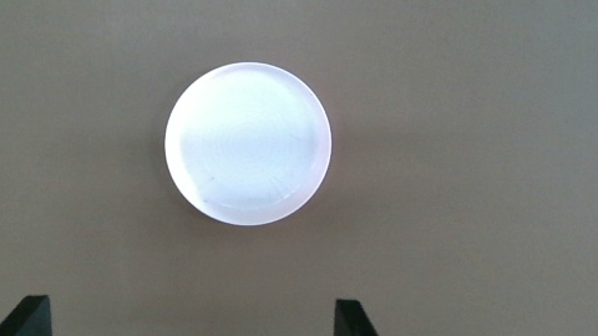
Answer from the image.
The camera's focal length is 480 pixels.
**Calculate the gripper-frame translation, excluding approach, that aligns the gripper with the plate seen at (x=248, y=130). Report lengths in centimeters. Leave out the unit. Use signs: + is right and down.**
(+3.7, -2.1)

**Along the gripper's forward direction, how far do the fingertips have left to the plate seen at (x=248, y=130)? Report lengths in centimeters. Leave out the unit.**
38.5

